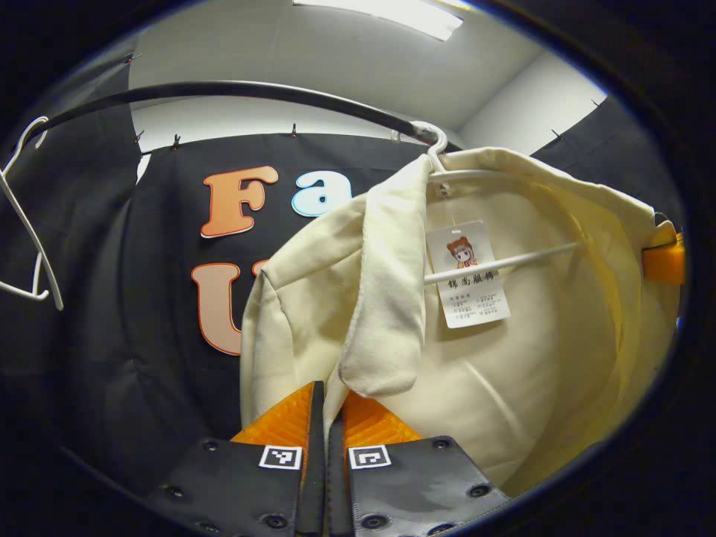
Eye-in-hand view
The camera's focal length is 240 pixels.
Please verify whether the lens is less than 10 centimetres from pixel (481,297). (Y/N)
N
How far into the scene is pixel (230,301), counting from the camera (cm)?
Approx. 59.3 centimetres
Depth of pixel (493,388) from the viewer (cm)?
Approx. 17.4 centimetres
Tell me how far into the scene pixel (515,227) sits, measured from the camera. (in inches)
Approx. 8.1 inches
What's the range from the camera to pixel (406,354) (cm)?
Approx. 11.7 centimetres
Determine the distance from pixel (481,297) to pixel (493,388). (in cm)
Approx. 10.3 centimetres
